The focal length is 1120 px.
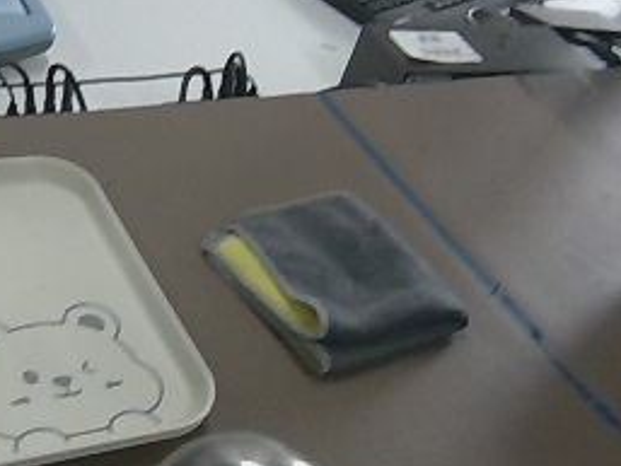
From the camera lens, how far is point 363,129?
84.9 centimetres

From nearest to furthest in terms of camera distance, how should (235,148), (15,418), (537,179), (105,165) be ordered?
(15,418)
(105,165)
(235,148)
(537,179)

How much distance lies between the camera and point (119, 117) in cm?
76.2

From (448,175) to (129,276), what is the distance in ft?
0.947

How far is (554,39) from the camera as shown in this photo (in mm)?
1172

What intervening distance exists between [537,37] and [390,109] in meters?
0.345

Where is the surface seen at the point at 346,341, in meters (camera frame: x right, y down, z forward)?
(0.020, 0.061, 0.638)

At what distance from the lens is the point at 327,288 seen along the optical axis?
2.180 feet

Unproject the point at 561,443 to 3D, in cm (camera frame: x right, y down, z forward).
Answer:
(14.0, 11.9, 65.4)

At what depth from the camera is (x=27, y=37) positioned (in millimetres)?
948

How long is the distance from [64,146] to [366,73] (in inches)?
16.34

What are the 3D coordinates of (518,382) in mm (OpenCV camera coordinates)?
(121, 89, 683)

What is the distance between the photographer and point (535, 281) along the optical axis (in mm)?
768

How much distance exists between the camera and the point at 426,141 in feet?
2.824

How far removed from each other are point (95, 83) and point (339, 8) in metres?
0.354

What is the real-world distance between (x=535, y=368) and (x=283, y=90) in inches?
17.72

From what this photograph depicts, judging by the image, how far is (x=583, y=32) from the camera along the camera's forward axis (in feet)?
4.171

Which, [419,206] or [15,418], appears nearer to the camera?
[15,418]

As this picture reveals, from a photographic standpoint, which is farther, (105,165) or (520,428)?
(105,165)

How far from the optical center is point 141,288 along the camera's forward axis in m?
0.633

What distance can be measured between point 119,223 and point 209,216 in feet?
0.211

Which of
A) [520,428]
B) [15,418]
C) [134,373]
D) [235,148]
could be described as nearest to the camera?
[15,418]

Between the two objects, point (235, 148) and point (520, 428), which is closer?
point (520, 428)
